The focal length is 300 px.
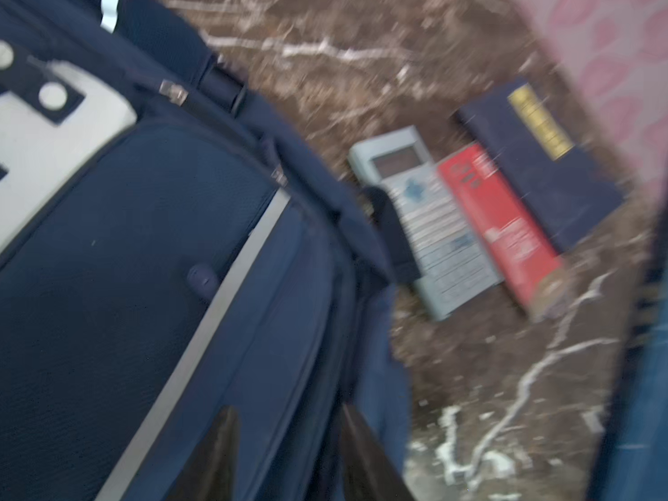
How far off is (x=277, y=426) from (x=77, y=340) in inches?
3.95

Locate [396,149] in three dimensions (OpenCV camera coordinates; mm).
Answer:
(56, -89, 298)

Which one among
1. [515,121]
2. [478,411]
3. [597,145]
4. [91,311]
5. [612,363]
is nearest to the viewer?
[91,311]

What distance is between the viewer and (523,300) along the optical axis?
0.32 meters

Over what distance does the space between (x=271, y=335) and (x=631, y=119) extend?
0.63 m

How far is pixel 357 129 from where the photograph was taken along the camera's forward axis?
0.31 metres

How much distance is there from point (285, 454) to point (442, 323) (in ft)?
0.59

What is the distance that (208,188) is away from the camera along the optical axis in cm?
16.7

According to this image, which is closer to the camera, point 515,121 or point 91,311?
point 91,311

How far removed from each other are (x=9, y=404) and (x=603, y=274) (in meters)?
0.51

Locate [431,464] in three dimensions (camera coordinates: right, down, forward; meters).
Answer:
(0.070, 0.149, 0.239)

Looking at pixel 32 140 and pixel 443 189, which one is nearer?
pixel 32 140

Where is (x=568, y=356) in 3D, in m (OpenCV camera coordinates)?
(0.219, 0.094, 0.327)

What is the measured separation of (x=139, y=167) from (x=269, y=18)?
24.6 cm

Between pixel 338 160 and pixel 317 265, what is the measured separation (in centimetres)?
14.1

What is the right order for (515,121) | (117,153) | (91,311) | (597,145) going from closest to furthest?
(91,311)
(117,153)
(515,121)
(597,145)

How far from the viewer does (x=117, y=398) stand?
122 mm

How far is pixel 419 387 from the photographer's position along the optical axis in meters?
0.25

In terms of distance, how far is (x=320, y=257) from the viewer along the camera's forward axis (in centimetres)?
18.0

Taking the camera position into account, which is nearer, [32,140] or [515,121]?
[32,140]

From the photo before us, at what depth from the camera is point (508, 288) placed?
1.059 feet

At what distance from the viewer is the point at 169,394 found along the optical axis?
13.0 cm

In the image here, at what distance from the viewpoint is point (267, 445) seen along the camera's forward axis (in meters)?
0.14
